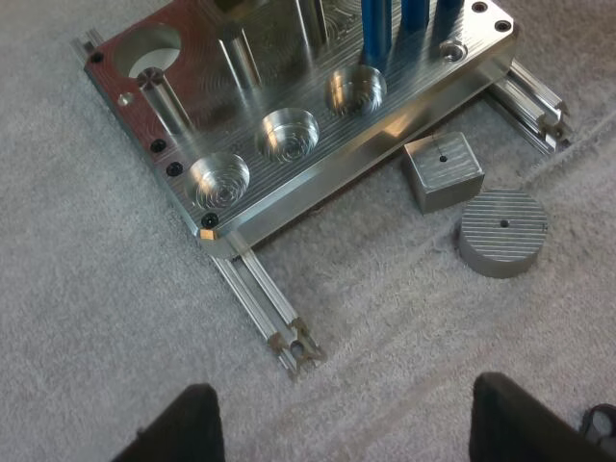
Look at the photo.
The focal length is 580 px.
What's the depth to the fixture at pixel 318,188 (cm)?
Its depth is about 37 cm.
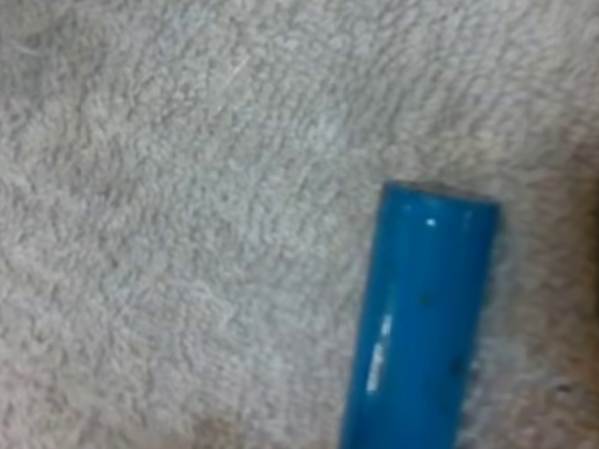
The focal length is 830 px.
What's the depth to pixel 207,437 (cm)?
Its depth is about 15 cm.
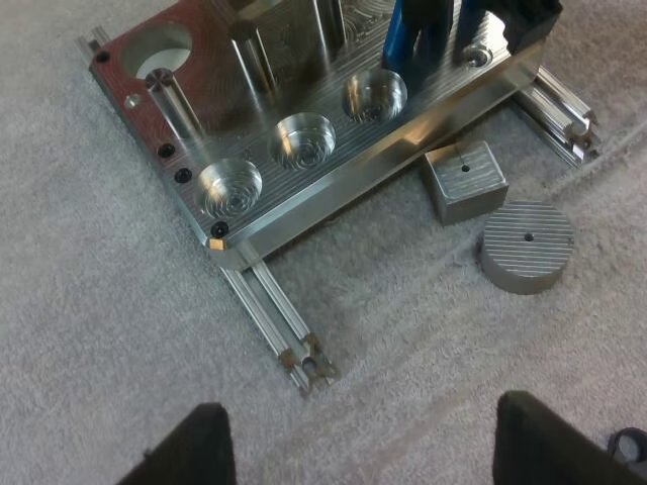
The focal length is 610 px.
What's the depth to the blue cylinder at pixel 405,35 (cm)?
Its depth is about 36 cm.
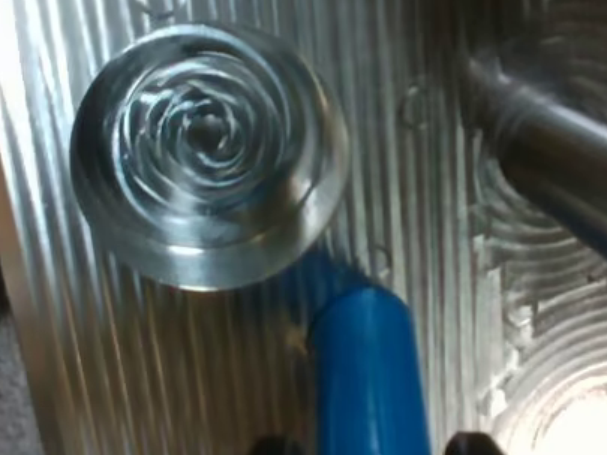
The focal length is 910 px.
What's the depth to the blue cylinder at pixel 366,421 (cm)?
Its depth is about 11 cm.
